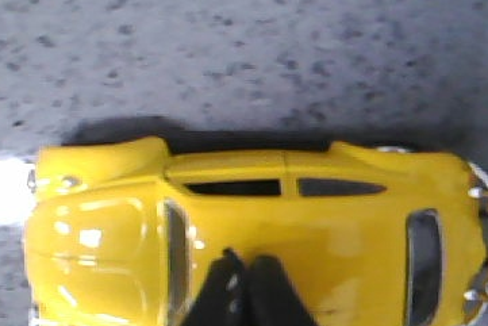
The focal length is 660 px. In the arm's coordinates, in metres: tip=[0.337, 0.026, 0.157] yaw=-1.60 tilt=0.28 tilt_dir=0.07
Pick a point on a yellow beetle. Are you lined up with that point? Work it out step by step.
Yellow beetle: pixel (384, 236)
Going straight down, the gripper lands at: (256, 236)
Error right in the picture ≈ 0.027 m
Error up in the picture ≈ 0.007 m
Picture right, in the arm's axes = (cos(yaw), sin(yaw)) = (cos(-1.60), sin(-1.60)) = (-0.029, -1.000)
Picture up, in the arm's axes = (-sin(yaw), cos(yaw)) = (1.000, -0.029)
Move = error right · picture right + error up · picture up = 0.027 · (-0.029, -1.000) + 0.007 · (1.000, -0.029) = (0.006, -0.027) m
New position = tip + move = (0.337, 0.026) + (0.006, -0.027) = (0.343, -0.001) m
Distance to move = √(0.006² + (-0.027)²) = 0.028 m
Lined up (within 0.02 m)? 0.028 ≥ 0.02, so no
